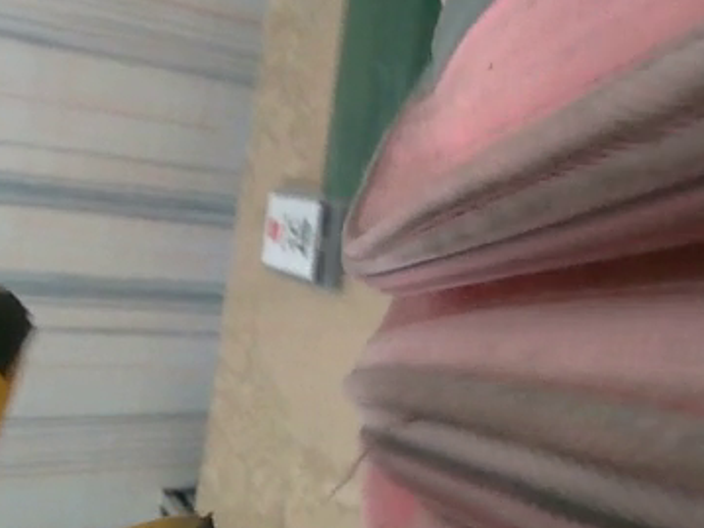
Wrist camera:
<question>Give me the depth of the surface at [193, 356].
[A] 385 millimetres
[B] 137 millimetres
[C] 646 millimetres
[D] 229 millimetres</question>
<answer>C</answer>
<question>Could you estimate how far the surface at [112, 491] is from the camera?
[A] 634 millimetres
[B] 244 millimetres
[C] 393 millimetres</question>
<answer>A</answer>
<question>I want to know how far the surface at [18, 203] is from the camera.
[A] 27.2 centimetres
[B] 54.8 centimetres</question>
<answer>B</answer>
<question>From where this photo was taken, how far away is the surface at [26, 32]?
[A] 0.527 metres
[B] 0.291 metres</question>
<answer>A</answer>
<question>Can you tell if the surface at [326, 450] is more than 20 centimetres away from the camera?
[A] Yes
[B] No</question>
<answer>A</answer>
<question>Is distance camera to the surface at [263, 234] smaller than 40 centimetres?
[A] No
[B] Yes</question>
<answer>A</answer>
